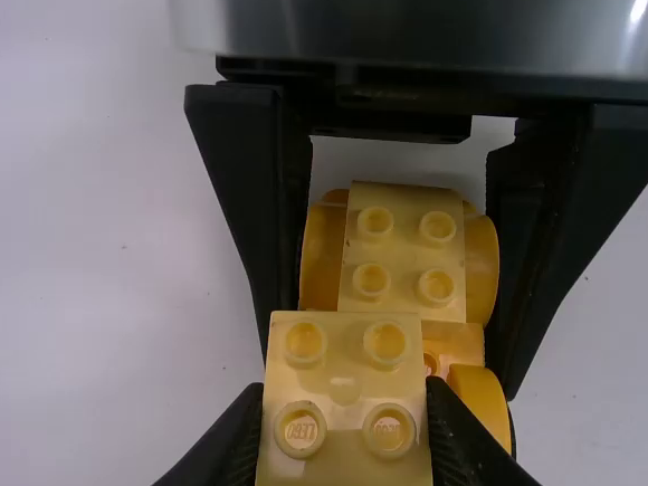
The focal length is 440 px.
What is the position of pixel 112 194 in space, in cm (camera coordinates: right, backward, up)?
(-8.1, -16.9, 1.8)

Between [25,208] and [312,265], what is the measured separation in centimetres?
12.0

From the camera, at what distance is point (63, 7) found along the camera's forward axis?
8.53 inches

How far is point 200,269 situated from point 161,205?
0.105 feet

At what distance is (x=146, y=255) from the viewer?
6.20 inches

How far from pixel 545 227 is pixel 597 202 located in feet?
0.04

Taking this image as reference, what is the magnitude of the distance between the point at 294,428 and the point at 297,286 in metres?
0.04

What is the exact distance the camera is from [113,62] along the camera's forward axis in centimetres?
20.0

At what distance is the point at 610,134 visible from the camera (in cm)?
8.2

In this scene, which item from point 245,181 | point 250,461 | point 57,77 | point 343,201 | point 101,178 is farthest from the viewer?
point 57,77

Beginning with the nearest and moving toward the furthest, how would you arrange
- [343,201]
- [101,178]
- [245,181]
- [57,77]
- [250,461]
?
[250,461], [245,181], [343,201], [101,178], [57,77]

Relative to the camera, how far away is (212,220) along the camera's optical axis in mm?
163

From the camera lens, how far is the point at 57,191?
0.17 metres

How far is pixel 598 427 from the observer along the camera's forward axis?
0.13 meters

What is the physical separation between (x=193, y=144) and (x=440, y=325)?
0.409ft

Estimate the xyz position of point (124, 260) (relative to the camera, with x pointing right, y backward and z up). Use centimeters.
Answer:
(-7.1, -15.7, -0.6)

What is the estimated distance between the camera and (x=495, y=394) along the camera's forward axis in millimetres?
100

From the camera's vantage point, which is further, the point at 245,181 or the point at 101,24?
the point at 101,24

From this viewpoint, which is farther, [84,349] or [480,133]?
[480,133]

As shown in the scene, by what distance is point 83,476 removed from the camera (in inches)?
5.02

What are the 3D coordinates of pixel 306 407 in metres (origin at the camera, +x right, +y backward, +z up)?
(-0.003, -0.082, -0.031)

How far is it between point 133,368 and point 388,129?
0.356 feet

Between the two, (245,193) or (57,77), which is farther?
(57,77)
